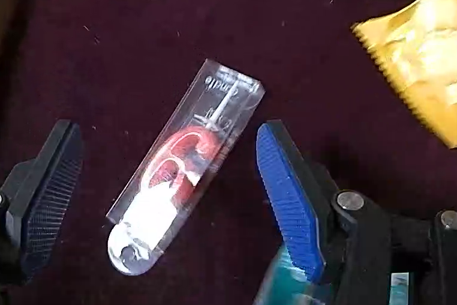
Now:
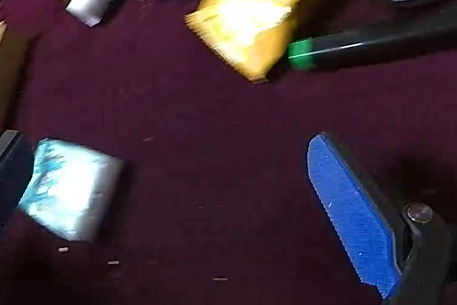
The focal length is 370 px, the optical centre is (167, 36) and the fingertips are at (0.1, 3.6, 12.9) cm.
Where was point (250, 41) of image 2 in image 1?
out of view
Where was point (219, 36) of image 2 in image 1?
[413, 75]
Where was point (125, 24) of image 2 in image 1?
[205, 2]
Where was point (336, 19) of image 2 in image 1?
out of view
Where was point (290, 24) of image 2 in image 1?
out of view
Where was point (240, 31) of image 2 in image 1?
[445, 77]
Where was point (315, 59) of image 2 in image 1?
out of view
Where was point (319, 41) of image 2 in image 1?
out of view
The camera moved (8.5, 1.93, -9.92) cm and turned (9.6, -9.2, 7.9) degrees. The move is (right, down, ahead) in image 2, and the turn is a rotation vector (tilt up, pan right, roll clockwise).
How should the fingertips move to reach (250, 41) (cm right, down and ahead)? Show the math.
Same point in image 1: out of view, so can't triangulate
Depth by eye ≈ 18.2 cm
Right of the camera = (x - centre x) · depth / focal length = (250 - 167) · 18.2 / 370 = 4.1 cm
Down from the camera = (y - centre y) · depth / focal length = (41 - 36) · 18.2 / 370 = 0.2 cm
Offset = (right, down, depth) - fingertips = (4.1, 0.2, 18.2) - (0.1, 3.6, 12.9) = (4.0, -3.4, 5.3) cm
Would closing now pinch that exact spot? no
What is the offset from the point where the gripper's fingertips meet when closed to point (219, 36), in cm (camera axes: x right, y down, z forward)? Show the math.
Same point in image 1: (413, 75)
Lens distortion: too large to triangulate
Depth by eye ≈ 19.8 cm
Right of the camera = (x - centre x) · depth / focal length = (219 - 167) · 19.8 / 370 = 2.8 cm
Down from the camera = (y - centre y) · depth / focal length = (36 - 36) · 19.8 / 370 = 0.0 cm
Offset = (right, down, depth) - fingertips = (2.8, 0.0, 19.8) - (0.1, 3.6, 12.9) = (2.7, -3.6, 6.9) cm
Would closing now pinch that exact spot? no
